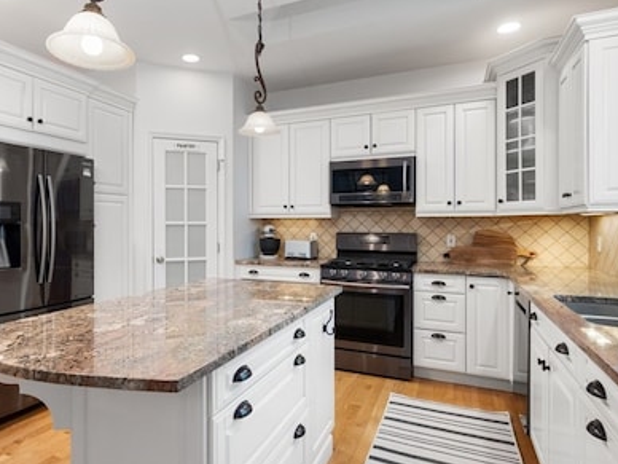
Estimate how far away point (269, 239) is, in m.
4.32
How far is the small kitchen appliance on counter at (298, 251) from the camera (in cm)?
414.8
